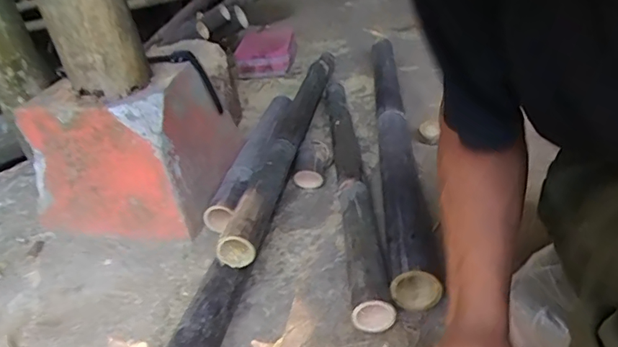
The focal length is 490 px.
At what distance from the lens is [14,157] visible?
135.9cm

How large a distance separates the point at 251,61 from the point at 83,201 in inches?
34.19

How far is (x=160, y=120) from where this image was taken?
80.9 centimetres

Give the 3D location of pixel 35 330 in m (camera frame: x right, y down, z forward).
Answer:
(-0.403, 0.231, 0.720)

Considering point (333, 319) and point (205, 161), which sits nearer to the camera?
point (333, 319)

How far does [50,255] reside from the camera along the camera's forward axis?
0.852 m

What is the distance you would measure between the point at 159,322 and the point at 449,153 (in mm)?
501

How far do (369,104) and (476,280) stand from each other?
0.927m

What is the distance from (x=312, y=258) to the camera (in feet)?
2.618

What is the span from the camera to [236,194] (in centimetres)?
88.4

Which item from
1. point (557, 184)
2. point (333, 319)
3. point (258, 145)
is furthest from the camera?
point (258, 145)

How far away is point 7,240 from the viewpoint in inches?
34.70

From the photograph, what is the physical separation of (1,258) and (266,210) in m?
0.495

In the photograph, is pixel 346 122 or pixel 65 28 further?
pixel 346 122

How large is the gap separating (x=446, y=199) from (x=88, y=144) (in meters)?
0.611

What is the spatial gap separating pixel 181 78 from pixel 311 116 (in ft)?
1.329

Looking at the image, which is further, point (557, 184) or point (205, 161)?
point (205, 161)

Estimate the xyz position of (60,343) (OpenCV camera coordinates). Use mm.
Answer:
(-354, 242, 695)

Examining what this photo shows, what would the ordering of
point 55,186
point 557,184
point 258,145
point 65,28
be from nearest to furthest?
point 557,184 → point 65,28 → point 55,186 → point 258,145

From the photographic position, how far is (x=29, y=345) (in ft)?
2.283

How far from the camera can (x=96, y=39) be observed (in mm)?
746

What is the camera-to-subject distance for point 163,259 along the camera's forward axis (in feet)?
2.715

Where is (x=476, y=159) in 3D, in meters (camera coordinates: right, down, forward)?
(0.149, -0.012, 0.434)
